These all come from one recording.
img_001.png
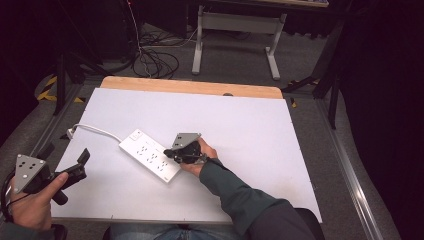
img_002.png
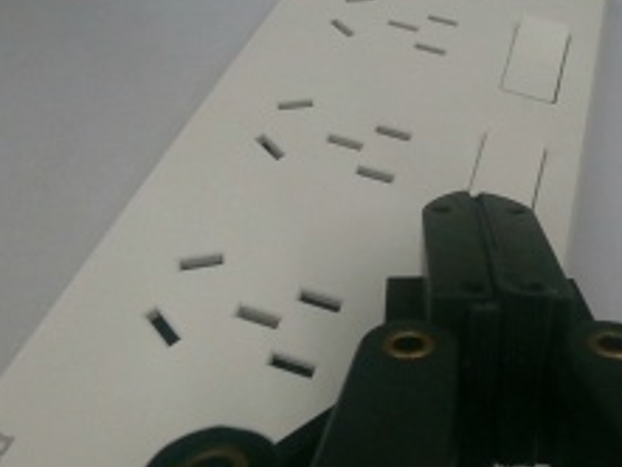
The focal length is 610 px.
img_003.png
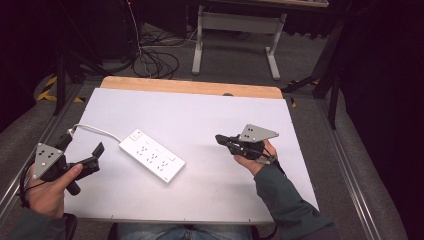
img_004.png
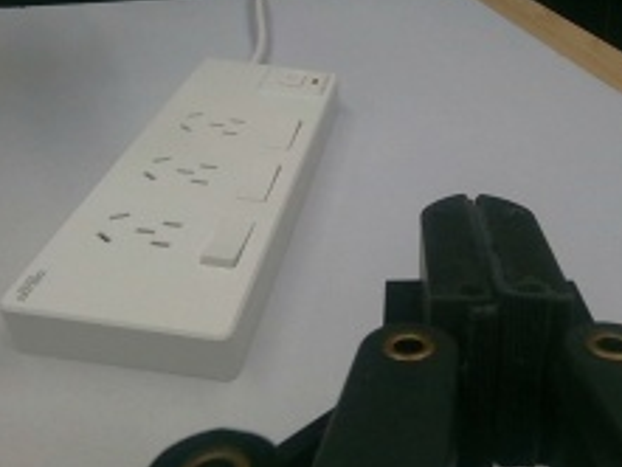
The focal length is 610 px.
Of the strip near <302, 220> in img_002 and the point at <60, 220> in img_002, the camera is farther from the point at <60, 220> in img_002.
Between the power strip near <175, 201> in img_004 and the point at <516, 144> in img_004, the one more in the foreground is the power strip near <175, 201> in img_004.
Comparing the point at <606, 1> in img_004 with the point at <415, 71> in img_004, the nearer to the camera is the point at <415, 71> in img_004.
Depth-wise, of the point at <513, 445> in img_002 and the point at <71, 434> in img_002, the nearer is the point at <513, 445> in img_002.
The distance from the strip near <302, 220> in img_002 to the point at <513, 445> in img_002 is six centimetres.
